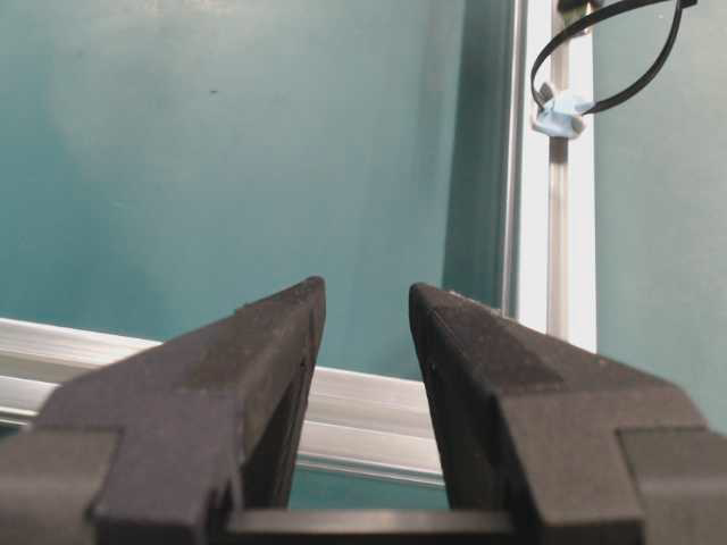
(1) what is distance of the surface at (x=236, y=242) to the camera
(in cm) No need to be exact.
Solution: The distance from the camera to the surface at (x=236, y=242) is 29 cm.
(2) How much is the distance from the surface at (x=719, y=427) to the surface at (x=368, y=290)? (in cm) No need to be exact.
Solution: The Euclidean distance from the surface at (x=719, y=427) to the surface at (x=368, y=290) measures 15 cm.
(3) Which is the far one, the surface at (x=535, y=352) or the surface at (x=375, y=521)?
Solution: Checking the surface at (x=535, y=352) against the surface at (x=375, y=521), the farther from the camera turns out to be the surface at (x=535, y=352).
(4) Relative to the camera, is the surface at (x=195, y=359) farther off than the surface at (x=712, y=199)?
Solution: No
(5) How far back from the lens is the surface at (x=719, y=427)? (in cm) No need to be exact.
Solution: The camera sees the surface at (x=719, y=427) at a depth of 28 cm.
(6) How far is the surface at (x=368, y=290) from where the picture was taken? (in cm) No need to be exact.
Solution: The surface at (x=368, y=290) appears at a camera distance of 29 cm.
(7) Give the 3D distance separating the surface at (x=236, y=242) and the surface at (x=195, y=359). (in cm) No need to be exact.
Solution: The straight-line distance between the surface at (x=236, y=242) and the surface at (x=195, y=359) is 20 cm.
